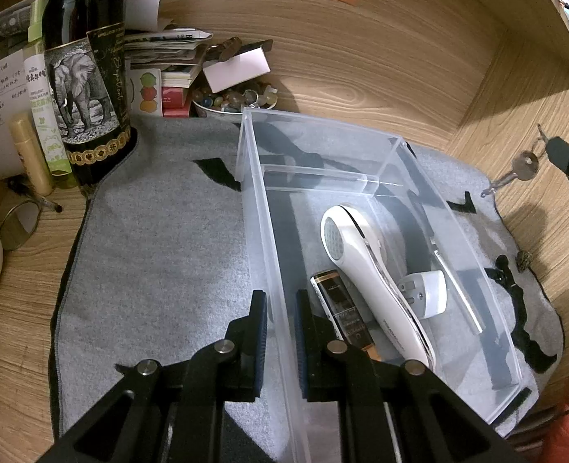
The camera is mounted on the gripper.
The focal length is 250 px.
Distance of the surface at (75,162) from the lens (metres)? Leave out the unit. 0.154
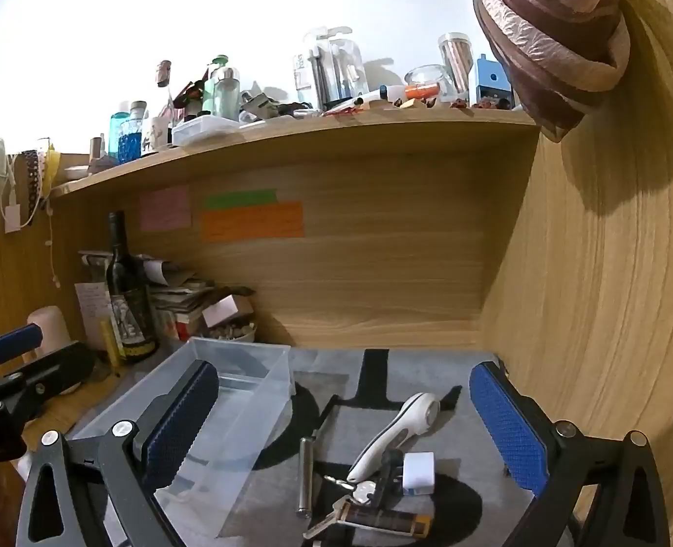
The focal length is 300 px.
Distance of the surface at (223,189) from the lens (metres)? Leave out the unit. 0.531
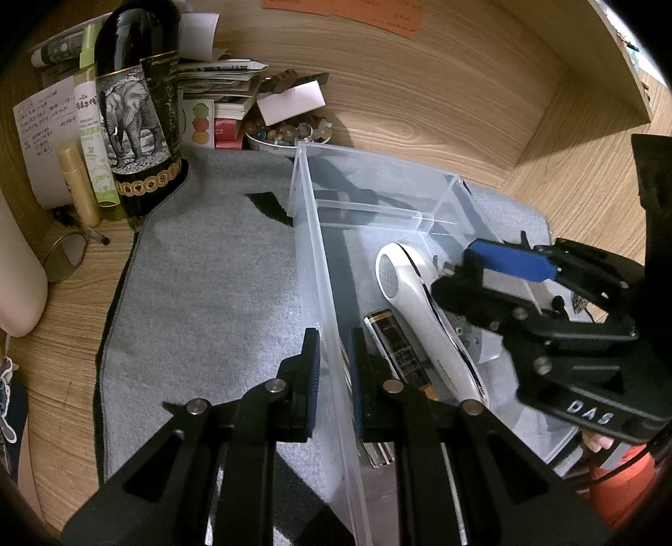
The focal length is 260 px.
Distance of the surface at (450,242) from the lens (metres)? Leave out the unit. 0.245
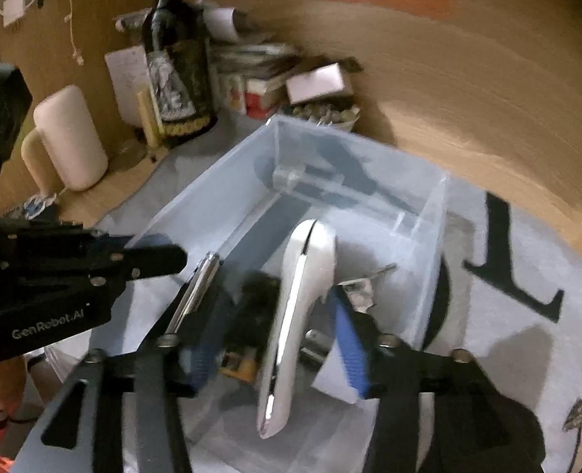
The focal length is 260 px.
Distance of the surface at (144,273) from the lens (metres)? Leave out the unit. 0.118
